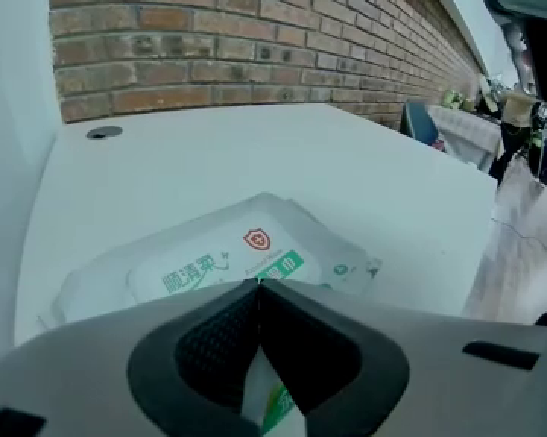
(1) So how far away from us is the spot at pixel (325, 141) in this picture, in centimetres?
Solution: 45.3cm or so.
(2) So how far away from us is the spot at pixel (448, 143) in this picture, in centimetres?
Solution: 162.9cm or so.
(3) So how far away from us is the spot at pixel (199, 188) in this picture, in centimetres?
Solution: 26.4cm or so.
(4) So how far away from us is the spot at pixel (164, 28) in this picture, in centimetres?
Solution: 35.4cm or so.
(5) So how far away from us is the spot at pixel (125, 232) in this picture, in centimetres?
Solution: 19.4cm or so.
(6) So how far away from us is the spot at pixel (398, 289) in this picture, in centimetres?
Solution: 19.5cm or so.
